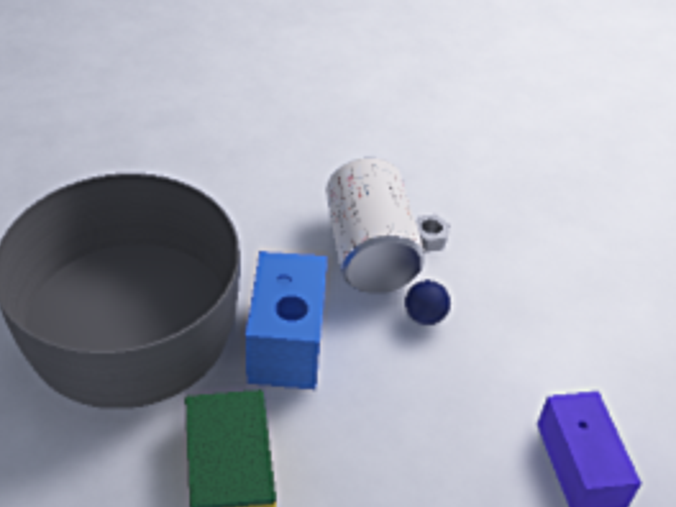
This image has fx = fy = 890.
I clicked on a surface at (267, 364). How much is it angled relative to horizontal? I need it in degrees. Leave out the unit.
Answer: 90
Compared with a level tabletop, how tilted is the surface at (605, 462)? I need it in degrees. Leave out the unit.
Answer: 0
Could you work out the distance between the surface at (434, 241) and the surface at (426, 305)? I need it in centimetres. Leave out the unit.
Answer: 9.9
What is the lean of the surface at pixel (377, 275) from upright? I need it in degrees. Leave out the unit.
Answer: 0
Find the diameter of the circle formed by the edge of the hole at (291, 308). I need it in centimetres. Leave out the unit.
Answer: 2.7
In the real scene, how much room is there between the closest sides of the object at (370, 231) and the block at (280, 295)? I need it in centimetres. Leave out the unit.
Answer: 1.8
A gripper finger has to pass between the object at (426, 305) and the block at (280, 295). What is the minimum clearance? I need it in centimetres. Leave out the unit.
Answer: 7.0
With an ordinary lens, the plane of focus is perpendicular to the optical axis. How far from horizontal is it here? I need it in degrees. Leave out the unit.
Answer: 44
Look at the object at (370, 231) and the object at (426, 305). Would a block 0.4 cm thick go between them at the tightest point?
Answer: yes
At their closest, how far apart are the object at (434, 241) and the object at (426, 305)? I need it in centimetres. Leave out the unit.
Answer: 5.9
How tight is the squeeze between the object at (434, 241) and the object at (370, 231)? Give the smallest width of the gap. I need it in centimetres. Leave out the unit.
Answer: 0.9
